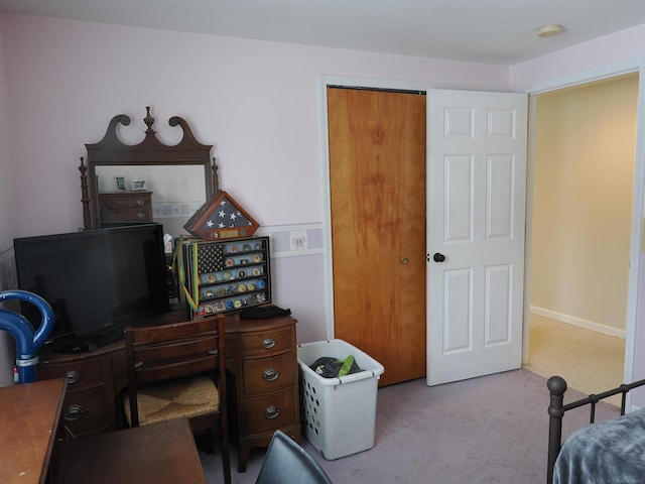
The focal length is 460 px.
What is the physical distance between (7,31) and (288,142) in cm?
149

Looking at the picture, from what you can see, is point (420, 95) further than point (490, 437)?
Yes

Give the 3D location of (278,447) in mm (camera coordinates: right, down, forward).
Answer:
(-106, 497, 1123)

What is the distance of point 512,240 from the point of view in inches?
132

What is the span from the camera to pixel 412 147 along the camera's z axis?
319 centimetres

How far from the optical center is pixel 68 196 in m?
2.36

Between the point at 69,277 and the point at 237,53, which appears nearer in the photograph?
the point at 69,277

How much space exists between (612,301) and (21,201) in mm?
4614

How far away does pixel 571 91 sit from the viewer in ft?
14.5

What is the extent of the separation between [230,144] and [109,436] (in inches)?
67.6

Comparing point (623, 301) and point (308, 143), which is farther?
point (623, 301)

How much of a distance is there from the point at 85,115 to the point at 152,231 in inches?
27.1

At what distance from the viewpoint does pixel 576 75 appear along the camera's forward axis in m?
2.97

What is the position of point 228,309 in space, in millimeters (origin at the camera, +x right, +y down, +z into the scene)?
(-520, 370, 2555)

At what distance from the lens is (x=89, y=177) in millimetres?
2379

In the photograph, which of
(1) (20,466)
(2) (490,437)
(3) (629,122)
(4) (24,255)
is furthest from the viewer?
(3) (629,122)

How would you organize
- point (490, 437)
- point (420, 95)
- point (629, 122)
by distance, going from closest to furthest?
point (490, 437), point (420, 95), point (629, 122)

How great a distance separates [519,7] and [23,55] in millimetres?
2430

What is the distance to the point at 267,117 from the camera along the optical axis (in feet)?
9.07

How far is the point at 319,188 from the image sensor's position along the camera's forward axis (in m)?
2.95

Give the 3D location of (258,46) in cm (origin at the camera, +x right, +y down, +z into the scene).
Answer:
(-37, -114, 271)

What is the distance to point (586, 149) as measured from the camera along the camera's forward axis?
4.35 metres

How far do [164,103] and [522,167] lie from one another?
2.44 metres
